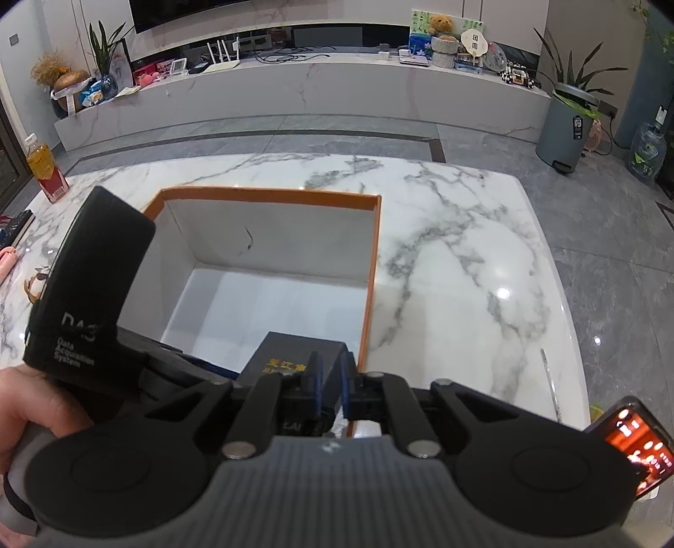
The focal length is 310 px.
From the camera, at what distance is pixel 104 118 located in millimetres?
1606

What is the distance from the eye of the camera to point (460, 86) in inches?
50.45

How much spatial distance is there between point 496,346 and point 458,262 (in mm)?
115

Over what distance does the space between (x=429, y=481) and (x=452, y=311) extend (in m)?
0.293

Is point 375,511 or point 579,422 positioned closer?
point 375,511

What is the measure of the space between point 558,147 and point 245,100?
1703 mm

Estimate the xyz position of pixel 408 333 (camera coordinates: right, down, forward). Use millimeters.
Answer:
(76, 50, 306)

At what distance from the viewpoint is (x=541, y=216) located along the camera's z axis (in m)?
1.029

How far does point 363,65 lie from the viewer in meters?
1.293

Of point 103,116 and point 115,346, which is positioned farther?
point 103,116

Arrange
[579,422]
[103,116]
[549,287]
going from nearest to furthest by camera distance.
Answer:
1. [579,422]
2. [549,287]
3. [103,116]

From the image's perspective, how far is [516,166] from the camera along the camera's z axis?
1.239 m

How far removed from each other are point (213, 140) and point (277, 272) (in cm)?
146.1

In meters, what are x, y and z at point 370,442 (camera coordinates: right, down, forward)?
(0.008, 0.032, 0.058)

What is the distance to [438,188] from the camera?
1.475ft

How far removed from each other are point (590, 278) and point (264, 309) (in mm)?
1112

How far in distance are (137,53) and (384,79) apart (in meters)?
1.729

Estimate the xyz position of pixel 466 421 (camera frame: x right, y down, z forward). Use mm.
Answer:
(31, 32, 64)

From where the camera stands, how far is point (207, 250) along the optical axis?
342 mm

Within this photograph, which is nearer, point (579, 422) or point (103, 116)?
point (579, 422)

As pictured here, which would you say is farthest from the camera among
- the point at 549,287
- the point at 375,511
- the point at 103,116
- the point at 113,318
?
the point at 103,116

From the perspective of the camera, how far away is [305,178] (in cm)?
47.0

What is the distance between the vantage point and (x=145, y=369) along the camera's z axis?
0.457 feet
